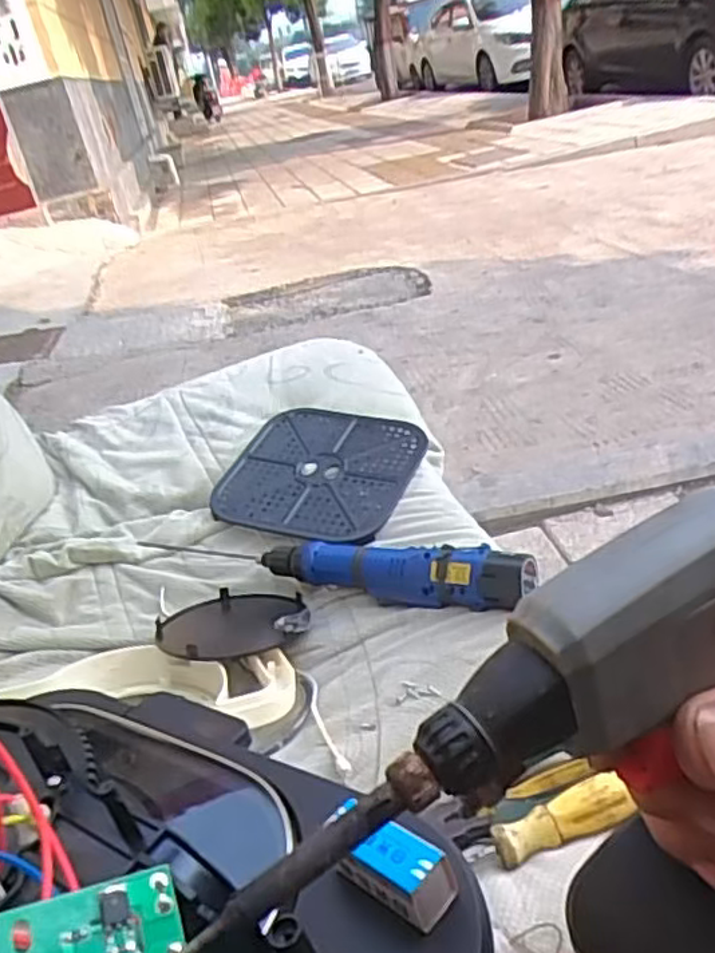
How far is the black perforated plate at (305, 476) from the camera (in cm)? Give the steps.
Opposite edges: (209, 508), (427, 438)
Physical size: about 26.6 cm
Apparent size = sqrt((427 - 209)^2 + (508 - 438)^2) = 229 px
Focal length: about 790 px
Distance = focal length * physical size / apparent size = 790 * 26.6 / 229 = 91.8 cm
